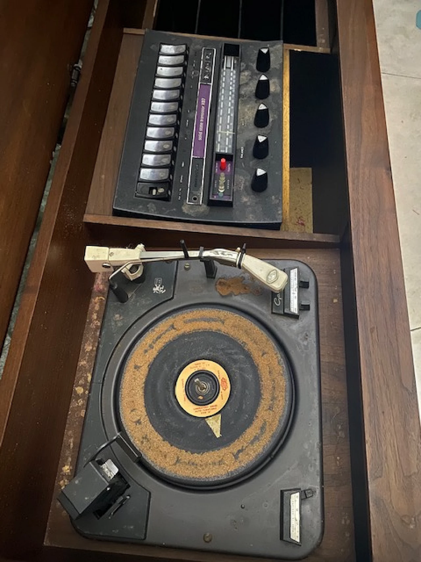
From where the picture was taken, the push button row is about 1188 mm away.
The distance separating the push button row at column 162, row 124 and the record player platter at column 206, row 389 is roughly 470 mm.
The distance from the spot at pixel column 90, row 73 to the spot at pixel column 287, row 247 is 425 mm.
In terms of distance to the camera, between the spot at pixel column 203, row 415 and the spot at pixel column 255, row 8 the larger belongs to the spot at pixel column 255, row 8.
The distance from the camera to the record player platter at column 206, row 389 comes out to 999 mm.
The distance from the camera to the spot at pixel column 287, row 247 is 1136 mm.
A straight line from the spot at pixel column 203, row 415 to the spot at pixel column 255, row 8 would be 904 mm long.
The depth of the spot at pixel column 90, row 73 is 1124 mm.
